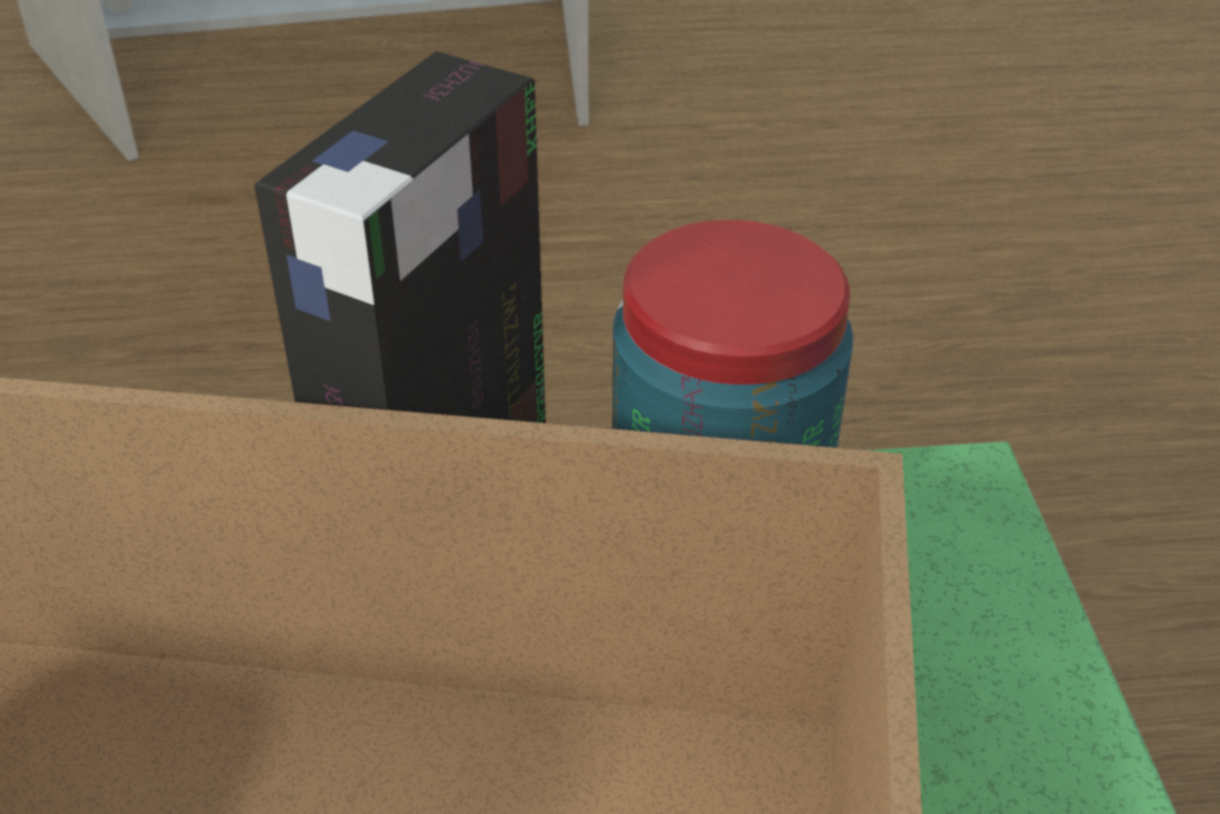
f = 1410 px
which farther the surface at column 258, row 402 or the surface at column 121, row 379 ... the surface at column 121, row 379
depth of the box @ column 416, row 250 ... 39 centimetres
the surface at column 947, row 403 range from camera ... 153 centimetres
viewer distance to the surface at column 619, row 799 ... 44 centimetres
